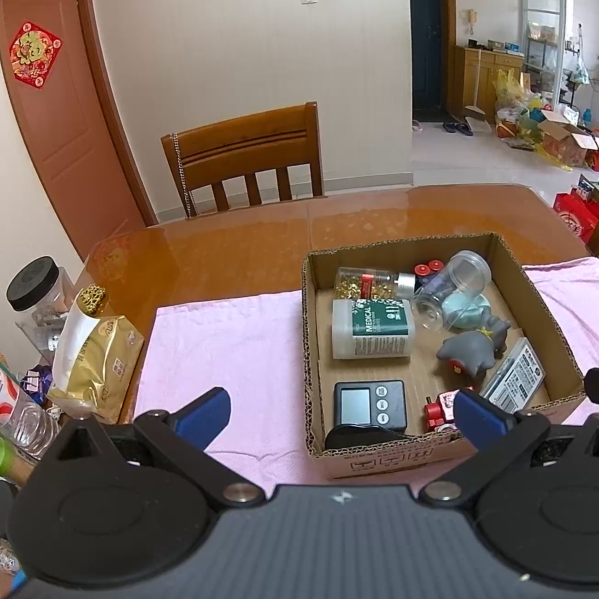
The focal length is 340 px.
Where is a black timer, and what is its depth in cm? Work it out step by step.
Position in the image: (372, 402)
Edge pixels: (335, 407), (405, 406)
Span in pixels = sqrt((405 - 335)^2 + (407 - 406)^2) = 70 px
Physical span ≈ 6.7 cm
Depth = focal length * physical span / span in pixels = 340 * 6.7 / 70 = 32.5 cm
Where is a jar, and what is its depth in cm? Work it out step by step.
Position in the image: (355, 284)
Edge pixels: (334, 282), (415, 285)
Span in pixels = sqrt((415 - 334)^2 + (285 - 282)^2) = 81 px
Physical span ≈ 9.1 cm
Depth = focal length * physical span / span in pixels = 340 * 9.1 / 81 = 38.2 cm
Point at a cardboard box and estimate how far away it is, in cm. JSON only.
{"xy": [565, 140], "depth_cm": 227.6}
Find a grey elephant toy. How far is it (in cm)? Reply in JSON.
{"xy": [470, 352], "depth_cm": 30.9}
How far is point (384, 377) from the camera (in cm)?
34.4
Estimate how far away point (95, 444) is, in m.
0.066
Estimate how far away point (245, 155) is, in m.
0.749
